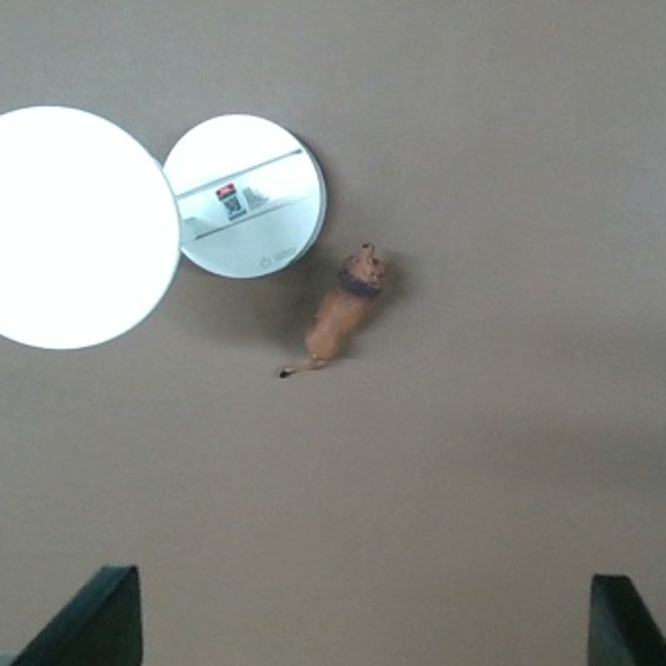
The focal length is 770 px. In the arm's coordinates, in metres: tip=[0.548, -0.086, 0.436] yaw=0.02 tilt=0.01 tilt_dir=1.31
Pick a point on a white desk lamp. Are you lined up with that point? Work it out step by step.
White desk lamp: pixel (64, 227)
Going straight down, the gripper lands at: (400, 363)
Offset right in the image ≈ -0.158 m
Offset up in the image ≈ 0.098 m
Image right, in the arm's axes = (cos(yaw), sin(yaw)) = (cos(0.02), sin(0.02)) = (1.000, 0.020)
Image up, in the arm's axes = (-sin(yaw), cos(yaw)) = (-0.020, 1.000)
Move = offset right * image right + offset up * image up = -0.158 * (1.000, 0.020) + 0.098 * (-0.020, 1.000) = (-0.160, 0.095) m
Target = tip + move = (0.548, -0.086) + (-0.160, 0.095) = (0.388, 0.009) m
Distance to move = sqrt((-0.160)^2 + 0.095^2) = 0.186 m
Lined up (within 0.02 m)? 0.186 >= 0.02, so no
